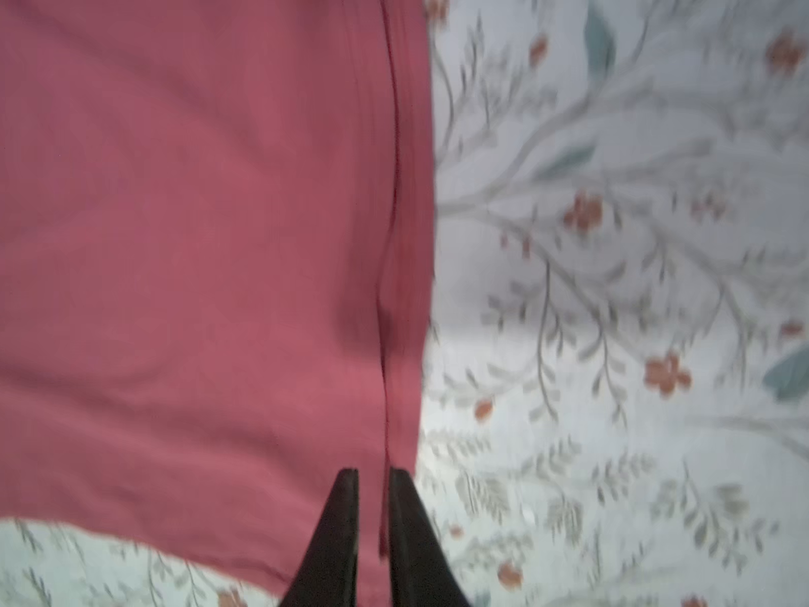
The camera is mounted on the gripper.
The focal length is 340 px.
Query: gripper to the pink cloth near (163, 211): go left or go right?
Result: left
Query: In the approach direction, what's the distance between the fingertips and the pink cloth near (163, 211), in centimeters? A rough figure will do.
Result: 11
